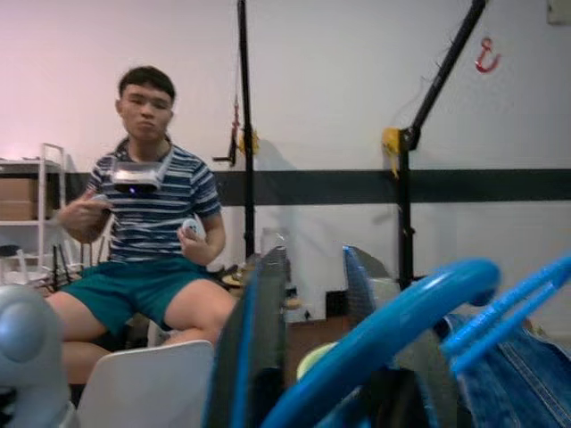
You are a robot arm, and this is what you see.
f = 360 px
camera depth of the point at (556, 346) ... 0.390m
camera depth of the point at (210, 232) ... 1.316m
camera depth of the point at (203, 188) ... 1.270m
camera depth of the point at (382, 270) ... 0.092m
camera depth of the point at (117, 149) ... 1.180m
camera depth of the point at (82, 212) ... 0.971m
